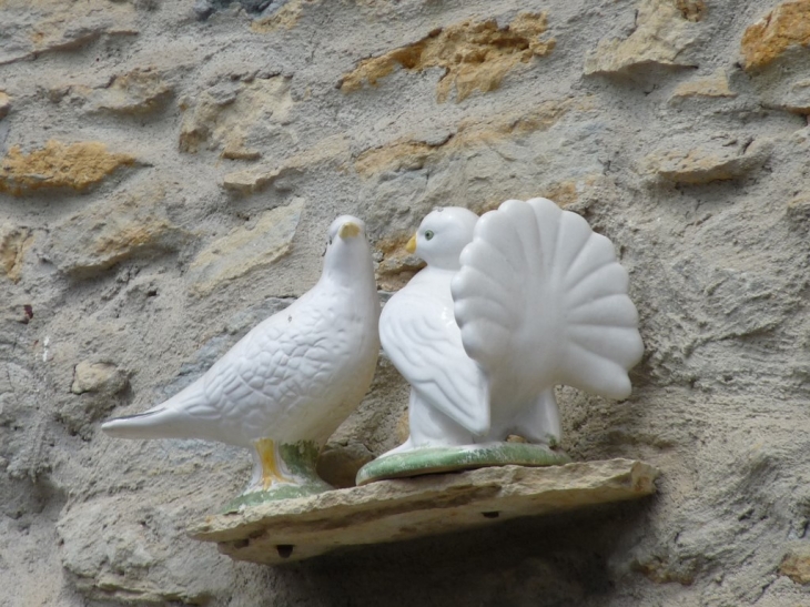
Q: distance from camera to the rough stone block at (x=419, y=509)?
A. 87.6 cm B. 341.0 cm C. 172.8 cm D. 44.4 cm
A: C
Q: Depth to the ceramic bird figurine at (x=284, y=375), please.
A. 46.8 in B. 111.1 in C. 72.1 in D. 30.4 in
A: C
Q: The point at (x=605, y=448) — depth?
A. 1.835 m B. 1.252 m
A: A
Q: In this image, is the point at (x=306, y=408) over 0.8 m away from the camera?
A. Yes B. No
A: A
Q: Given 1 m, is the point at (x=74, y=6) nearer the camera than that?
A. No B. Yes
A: A
